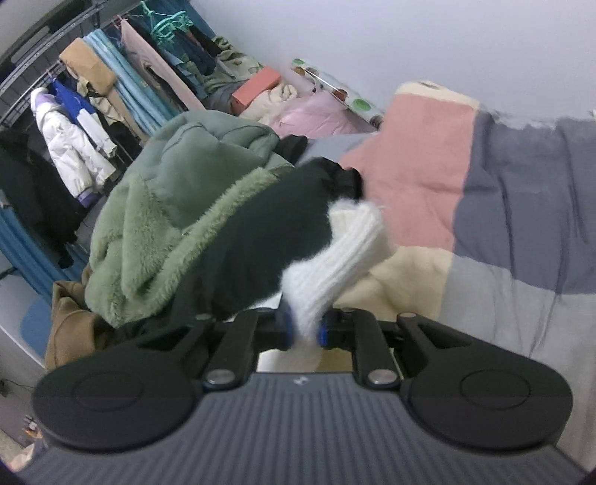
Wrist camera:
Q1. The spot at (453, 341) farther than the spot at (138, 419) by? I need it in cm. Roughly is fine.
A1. 3

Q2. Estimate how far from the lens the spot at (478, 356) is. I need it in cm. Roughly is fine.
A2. 6

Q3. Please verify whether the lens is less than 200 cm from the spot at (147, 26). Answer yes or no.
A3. yes

